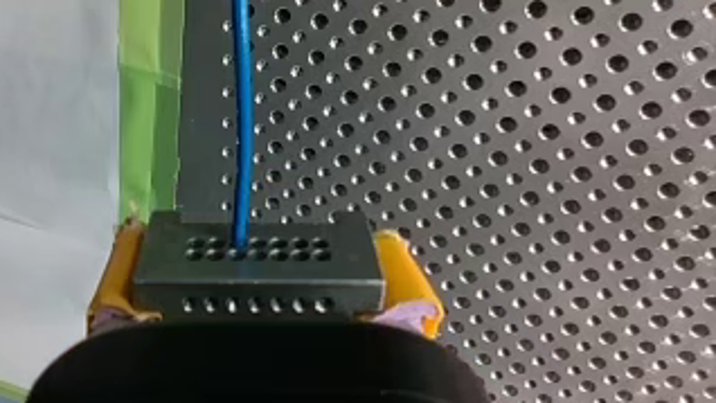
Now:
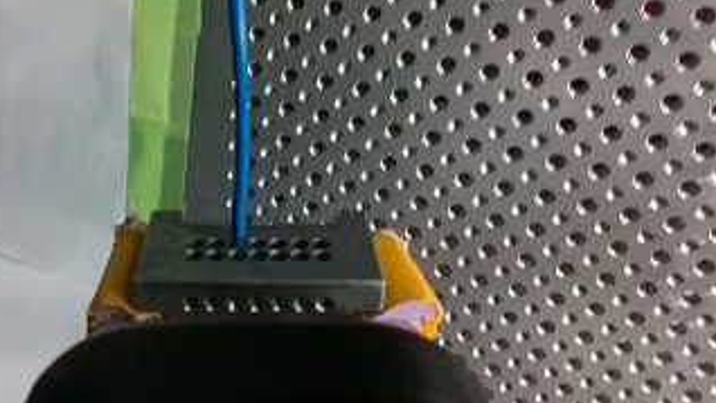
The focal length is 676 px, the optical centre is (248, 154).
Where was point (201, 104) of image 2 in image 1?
[192, 54]
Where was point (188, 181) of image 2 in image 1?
[181, 134]
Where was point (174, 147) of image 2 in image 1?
[166, 96]
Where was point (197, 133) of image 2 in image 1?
[188, 85]
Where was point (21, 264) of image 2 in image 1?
[16, 224]
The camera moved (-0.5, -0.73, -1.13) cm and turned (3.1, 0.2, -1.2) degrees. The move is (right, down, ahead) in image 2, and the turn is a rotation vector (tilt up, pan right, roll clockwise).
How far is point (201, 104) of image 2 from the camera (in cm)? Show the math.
Same point in image 1: (192, 54)
Lens distortion: small
Without the rotation = (192, 54) rotated by (-3.1, -0.2, 1.2) degrees = (192, 90)
Parallax in y = 90 - 104 = -14 px
Pixels from centre = 90 - 154 = -64 px
Depth = (focal length * move down - pixels from centre * move ahead) / parallax = (676 * (-0.73) - (-64) * (-1.13)) / (-14) = (-493.48 - 72.32) / (-14) = -565.8 / (-14) = 40.4 cm
